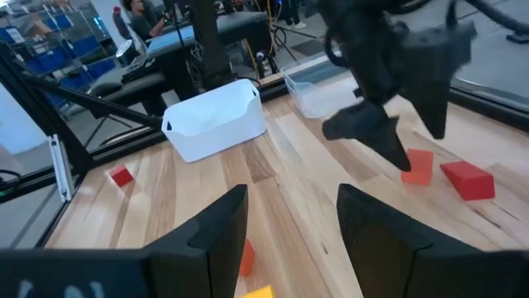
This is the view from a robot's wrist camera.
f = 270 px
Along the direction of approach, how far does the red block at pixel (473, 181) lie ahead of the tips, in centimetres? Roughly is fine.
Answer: Around 17 cm.
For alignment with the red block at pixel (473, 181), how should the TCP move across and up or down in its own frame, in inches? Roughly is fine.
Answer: 8 in to the right / 3 in down.
